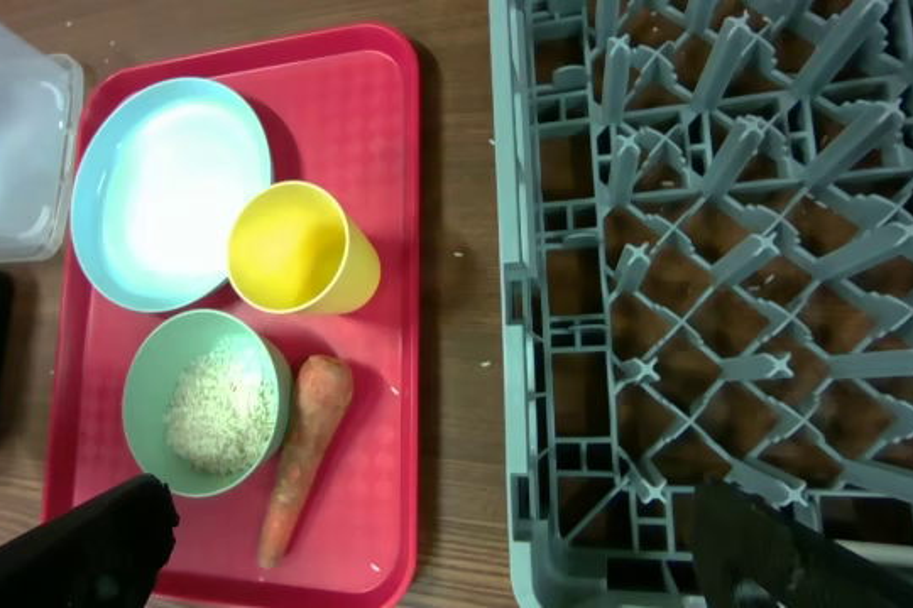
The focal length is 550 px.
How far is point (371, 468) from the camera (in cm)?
36.1
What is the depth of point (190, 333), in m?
0.371
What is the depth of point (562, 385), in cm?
33.2
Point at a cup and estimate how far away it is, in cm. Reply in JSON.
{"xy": [303, 254], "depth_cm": 36.7}
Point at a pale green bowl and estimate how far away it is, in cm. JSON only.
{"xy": [190, 335], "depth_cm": 37.3}
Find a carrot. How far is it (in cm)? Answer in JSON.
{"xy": [325, 380], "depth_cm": 34.0}
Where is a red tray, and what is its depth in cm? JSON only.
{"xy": [325, 83], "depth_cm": 41.1}
